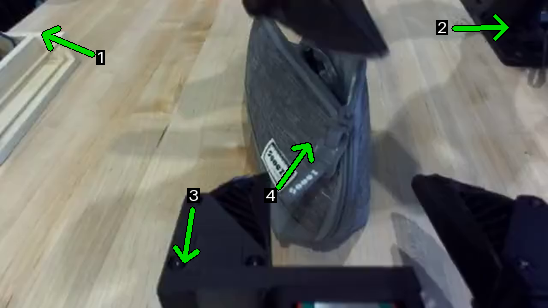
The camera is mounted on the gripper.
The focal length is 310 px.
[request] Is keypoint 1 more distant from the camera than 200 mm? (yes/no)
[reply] yes
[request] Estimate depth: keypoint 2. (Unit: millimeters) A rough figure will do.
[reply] about 405 mm
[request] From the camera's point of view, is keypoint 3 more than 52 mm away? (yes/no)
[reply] yes
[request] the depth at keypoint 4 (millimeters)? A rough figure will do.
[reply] about 201 mm
